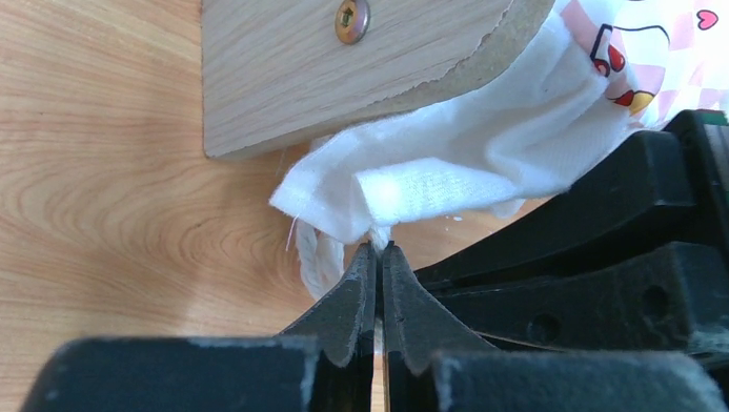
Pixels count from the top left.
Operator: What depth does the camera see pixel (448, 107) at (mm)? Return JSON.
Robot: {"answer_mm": 127}
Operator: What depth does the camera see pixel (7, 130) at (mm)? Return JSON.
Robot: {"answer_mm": 147}
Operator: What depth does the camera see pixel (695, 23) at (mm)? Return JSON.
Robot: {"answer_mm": 181}
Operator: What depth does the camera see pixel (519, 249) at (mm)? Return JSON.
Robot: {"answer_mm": 135}
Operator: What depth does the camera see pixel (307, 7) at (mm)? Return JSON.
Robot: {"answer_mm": 133}
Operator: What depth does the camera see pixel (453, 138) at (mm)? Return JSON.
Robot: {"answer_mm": 135}
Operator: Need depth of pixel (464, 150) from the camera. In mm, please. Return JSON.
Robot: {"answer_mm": 136}
